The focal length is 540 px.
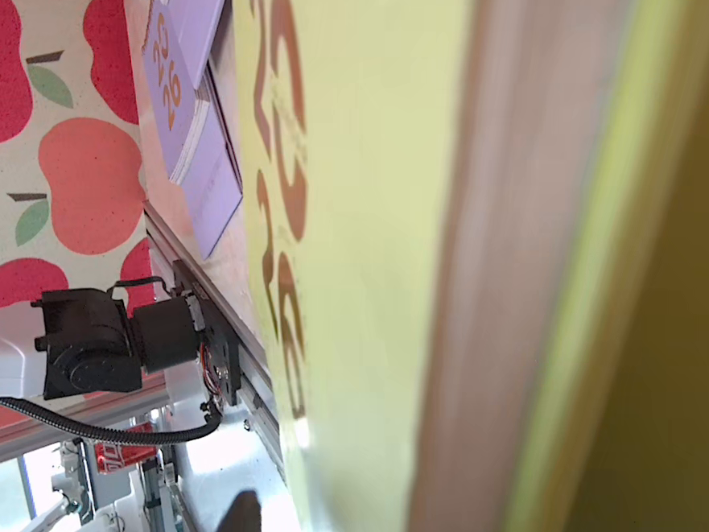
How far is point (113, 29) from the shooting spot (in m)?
0.71

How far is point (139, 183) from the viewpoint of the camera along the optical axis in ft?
2.62

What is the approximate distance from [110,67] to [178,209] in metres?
0.29

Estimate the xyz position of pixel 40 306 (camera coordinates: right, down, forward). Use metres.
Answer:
(-0.275, 0.031, 0.468)

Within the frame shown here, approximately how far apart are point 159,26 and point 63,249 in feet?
1.45

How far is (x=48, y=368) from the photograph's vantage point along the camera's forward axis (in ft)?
1.46

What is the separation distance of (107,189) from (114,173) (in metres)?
0.03

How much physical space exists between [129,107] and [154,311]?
0.37 metres

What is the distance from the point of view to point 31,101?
687 millimetres

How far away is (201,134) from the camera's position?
43.6 cm

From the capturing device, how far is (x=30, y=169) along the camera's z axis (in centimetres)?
71.4

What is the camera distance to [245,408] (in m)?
0.48

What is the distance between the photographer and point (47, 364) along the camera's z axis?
44.1 centimetres

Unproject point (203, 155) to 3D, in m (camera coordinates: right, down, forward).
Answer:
(-0.127, -0.087, 0.441)

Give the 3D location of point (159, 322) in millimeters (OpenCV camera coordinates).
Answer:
(-187, 48, 518)

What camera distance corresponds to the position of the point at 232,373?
48.3 cm
